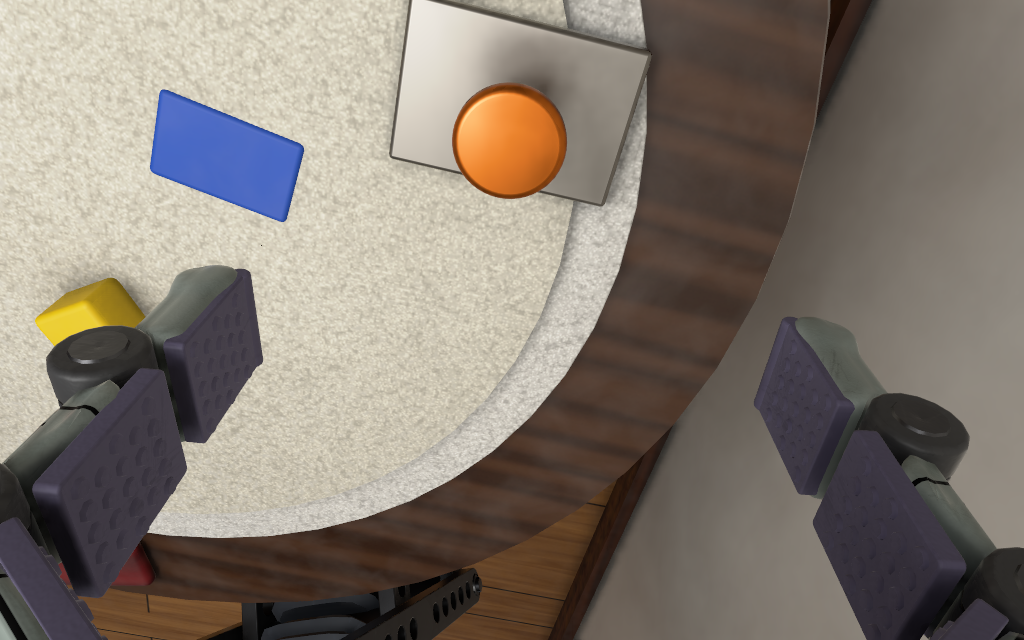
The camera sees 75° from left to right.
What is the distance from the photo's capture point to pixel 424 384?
0.480 m

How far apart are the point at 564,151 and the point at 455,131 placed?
51mm

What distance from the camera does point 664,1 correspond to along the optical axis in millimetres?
352

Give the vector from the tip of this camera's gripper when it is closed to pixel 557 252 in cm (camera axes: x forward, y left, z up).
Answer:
(28.0, -2.8, 4.6)

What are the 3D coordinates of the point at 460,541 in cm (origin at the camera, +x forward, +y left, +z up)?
(58.3, 4.5, -19.4)

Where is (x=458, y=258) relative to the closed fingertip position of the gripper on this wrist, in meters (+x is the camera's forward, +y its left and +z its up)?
(0.285, 0.034, 0.043)

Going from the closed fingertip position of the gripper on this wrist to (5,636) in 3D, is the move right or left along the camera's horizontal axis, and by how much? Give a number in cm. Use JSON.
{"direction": "left", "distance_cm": 5.3}

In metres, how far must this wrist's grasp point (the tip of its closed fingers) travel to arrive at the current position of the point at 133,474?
0.072

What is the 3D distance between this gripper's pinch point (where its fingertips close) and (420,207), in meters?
0.283

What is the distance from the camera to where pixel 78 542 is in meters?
0.088

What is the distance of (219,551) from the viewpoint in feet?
1.980

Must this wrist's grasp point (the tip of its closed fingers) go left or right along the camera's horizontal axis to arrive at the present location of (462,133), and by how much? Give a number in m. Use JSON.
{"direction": "left", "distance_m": 0.023}

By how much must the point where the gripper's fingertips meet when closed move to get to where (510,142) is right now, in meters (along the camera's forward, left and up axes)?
(0.169, 0.001, 0.085)

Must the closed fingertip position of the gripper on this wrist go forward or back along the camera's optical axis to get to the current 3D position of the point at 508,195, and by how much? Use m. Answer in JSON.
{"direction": "forward", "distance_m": 0.182}

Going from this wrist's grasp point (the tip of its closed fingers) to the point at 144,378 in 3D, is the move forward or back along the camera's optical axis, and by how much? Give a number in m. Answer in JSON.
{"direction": "back", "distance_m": 0.038}

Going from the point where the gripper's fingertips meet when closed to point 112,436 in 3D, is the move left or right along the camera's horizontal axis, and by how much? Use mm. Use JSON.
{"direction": "left", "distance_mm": 56}

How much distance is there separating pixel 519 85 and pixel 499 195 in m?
0.052

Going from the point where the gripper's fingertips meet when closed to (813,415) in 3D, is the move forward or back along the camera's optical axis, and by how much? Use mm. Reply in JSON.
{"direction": "back", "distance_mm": 23}

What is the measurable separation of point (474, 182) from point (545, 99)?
51 mm

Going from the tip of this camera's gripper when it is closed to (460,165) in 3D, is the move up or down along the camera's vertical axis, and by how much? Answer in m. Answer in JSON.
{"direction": "up", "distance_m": 0.076}
